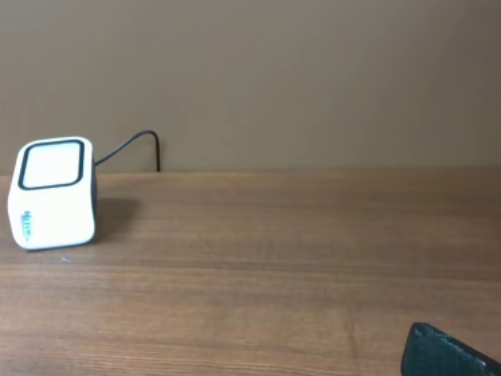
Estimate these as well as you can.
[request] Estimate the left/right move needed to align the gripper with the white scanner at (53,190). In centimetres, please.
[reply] left: 15.3 cm
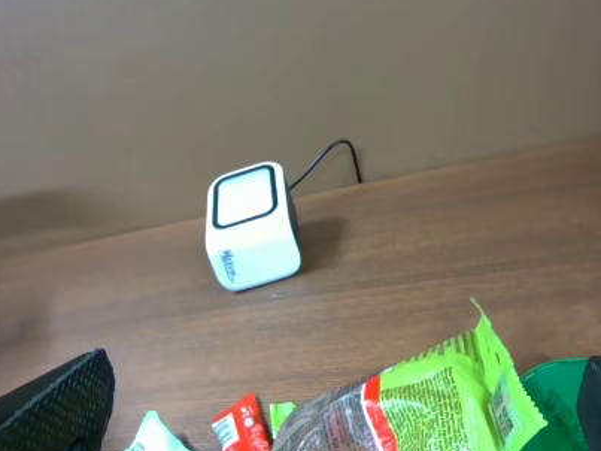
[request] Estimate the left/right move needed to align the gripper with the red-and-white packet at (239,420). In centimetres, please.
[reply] left: 7.5 cm
